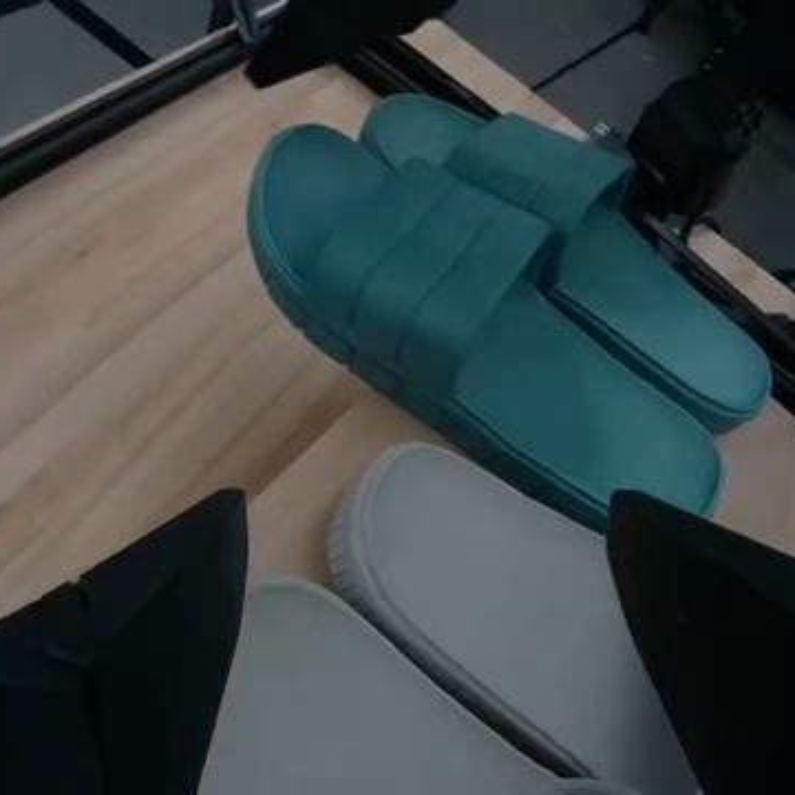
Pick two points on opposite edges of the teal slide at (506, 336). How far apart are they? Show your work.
Real size ≈ 26.1 cm
Endpoints: (261, 164), (718, 485)
Apparent size = √((718 - 261)² + (485 - 164)²) = 558 px
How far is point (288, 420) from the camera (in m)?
0.475
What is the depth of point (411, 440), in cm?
31.4
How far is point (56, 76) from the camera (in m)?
1.711
